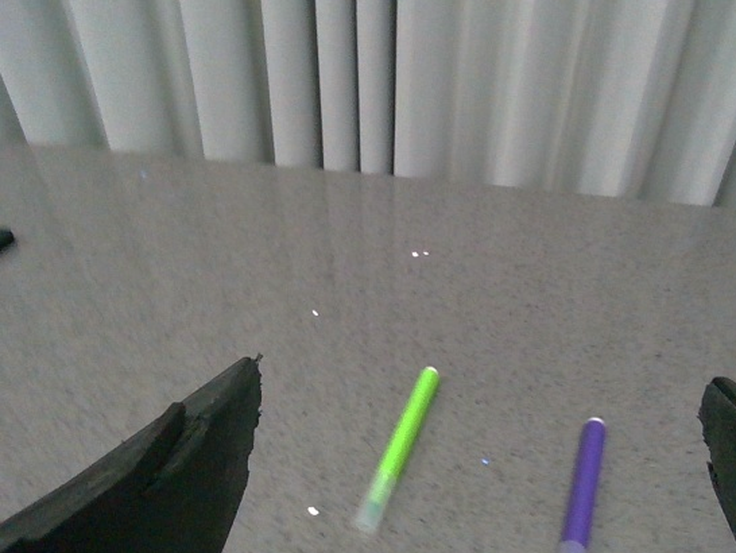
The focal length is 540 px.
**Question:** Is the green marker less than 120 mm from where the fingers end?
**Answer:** No

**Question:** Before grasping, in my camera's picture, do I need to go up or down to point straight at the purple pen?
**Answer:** down

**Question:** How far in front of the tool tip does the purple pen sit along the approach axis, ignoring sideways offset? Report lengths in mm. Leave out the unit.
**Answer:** 145

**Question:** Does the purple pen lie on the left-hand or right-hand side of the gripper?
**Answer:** right

